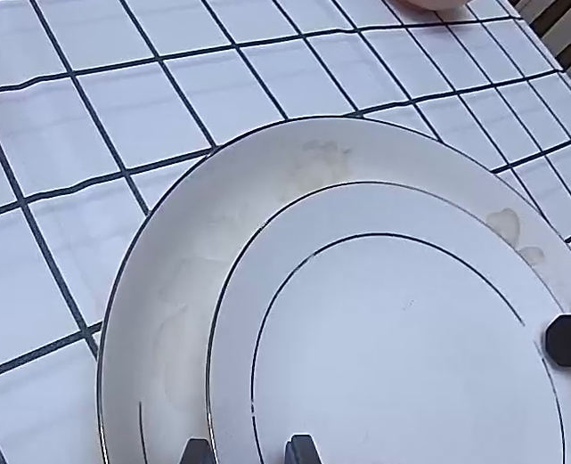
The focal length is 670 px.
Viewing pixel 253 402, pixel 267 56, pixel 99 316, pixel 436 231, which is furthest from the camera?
pixel 267 56

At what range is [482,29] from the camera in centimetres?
39.4

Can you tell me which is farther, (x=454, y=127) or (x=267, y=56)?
(x=454, y=127)

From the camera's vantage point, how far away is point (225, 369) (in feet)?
0.56

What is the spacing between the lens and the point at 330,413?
184mm

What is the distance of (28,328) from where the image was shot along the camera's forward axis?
0.593 feet

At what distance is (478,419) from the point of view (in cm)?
20.5

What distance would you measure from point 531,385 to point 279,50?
0.18 meters

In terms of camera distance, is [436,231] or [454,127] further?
[454,127]

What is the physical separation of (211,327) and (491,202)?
0.406 ft

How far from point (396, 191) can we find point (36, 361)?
0.419 ft

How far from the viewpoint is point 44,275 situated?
0.19 m

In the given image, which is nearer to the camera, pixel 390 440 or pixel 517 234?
pixel 390 440

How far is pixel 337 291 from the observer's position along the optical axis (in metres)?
0.20

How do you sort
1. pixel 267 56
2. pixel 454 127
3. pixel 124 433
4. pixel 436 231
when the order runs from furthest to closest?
pixel 454 127
pixel 267 56
pixel 436 231
pixel 124 433

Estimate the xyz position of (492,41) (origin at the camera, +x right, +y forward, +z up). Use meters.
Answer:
(0.129, 0.392, 0.120)

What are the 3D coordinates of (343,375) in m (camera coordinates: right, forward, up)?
(0.017, 0.191, -0.041)

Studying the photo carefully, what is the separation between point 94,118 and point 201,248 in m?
0.08

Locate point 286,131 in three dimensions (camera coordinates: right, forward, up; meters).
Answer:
(0.000, 0.207, 0.031)

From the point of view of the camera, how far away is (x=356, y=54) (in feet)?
1.04

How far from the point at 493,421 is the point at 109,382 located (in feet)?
0.42

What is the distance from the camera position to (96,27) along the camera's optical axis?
0.25m

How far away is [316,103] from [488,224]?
0.303 ft
